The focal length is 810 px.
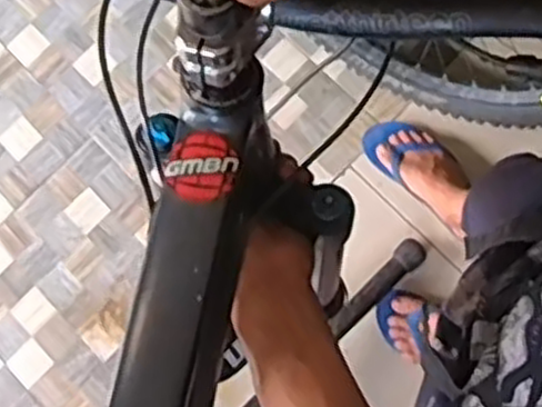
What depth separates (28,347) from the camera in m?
1.531

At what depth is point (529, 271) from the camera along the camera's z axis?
567 millimetres

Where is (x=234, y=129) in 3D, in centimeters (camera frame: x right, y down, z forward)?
(-2.1, -4.5, 48.2)

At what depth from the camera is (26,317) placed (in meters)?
1.539

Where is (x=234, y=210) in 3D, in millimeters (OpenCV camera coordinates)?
(-21, 3, 495)

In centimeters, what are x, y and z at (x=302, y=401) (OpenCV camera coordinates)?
(2.0, 12.0, 51.1)

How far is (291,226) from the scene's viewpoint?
24.30 inches

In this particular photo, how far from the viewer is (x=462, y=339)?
599 mm

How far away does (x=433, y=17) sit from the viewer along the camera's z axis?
417 mm

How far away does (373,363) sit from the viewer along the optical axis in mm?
1432

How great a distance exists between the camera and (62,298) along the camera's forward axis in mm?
1532

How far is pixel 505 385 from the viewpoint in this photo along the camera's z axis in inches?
17.20
